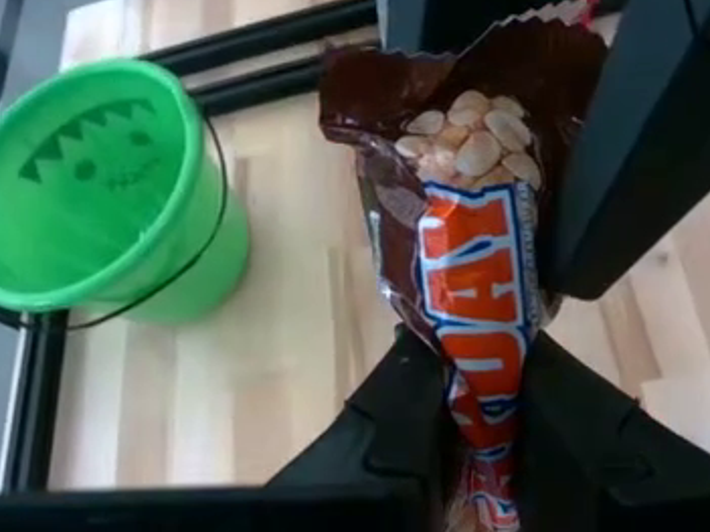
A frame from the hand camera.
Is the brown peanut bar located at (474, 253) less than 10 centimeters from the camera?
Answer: Yes
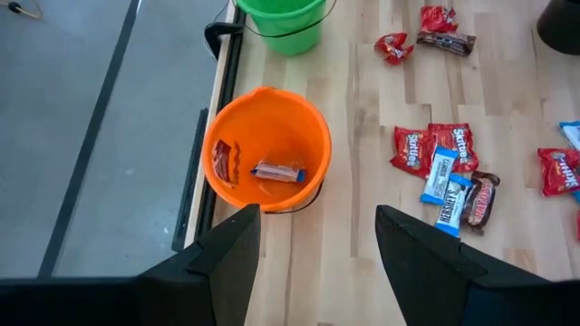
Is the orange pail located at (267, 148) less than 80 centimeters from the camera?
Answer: Yes
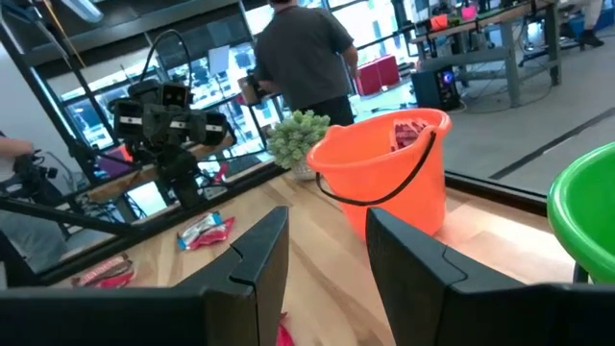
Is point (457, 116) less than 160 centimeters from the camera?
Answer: No
